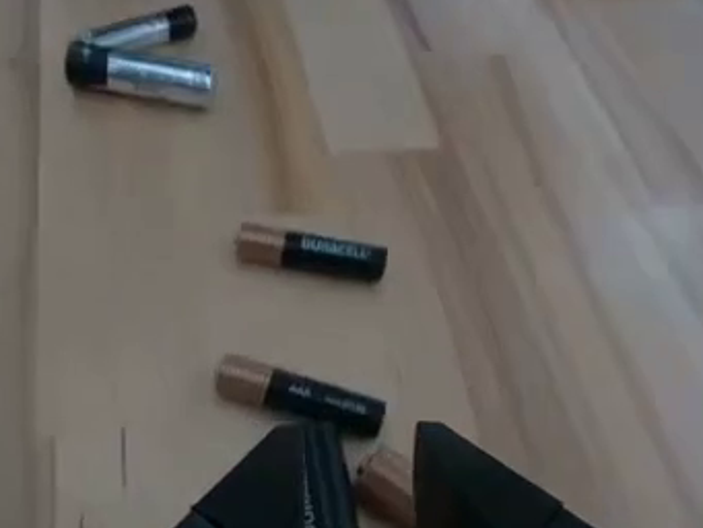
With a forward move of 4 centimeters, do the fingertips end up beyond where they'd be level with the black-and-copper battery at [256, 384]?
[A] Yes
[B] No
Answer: B
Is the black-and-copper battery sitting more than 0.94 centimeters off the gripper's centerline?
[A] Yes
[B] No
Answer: A
